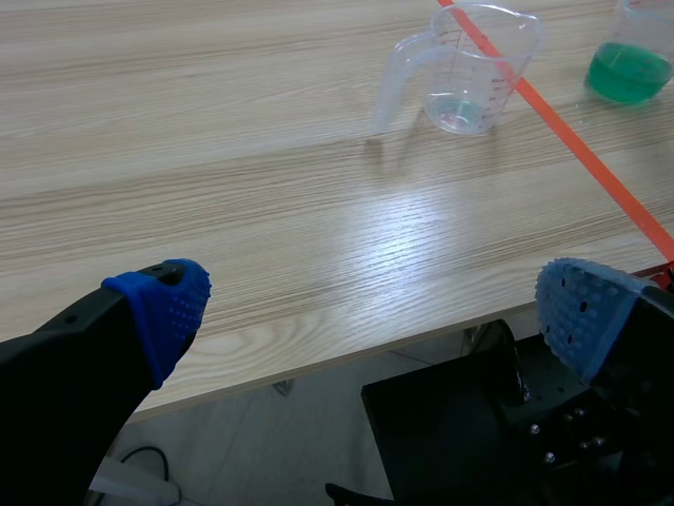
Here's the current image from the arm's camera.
Operator: Determine the distance from the spot at [642, 147] to the spot at [381, 159].
A: 6.8 inches
B: 10.2 inches
C: 15.2 inches
D: 4.5 inches
Robot: B
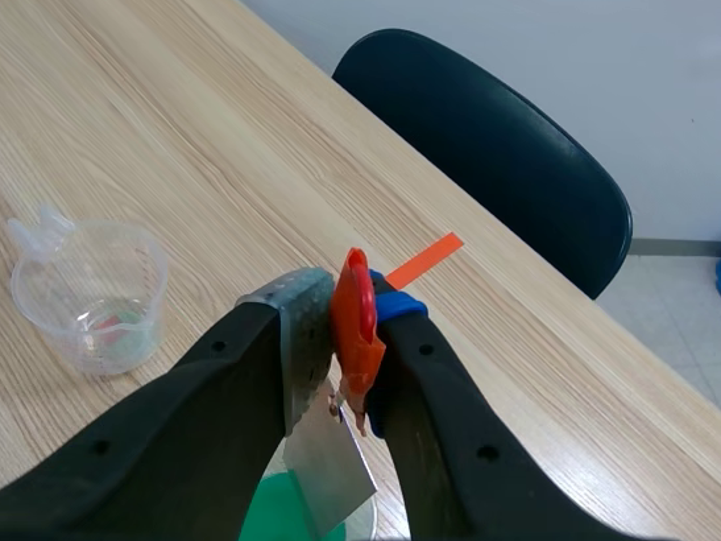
Operator: Determine the distance from the spot at [255, 136] to the spot at [264, 114].
A: 2.4 inches
B: 1.6 inches
Robot: B
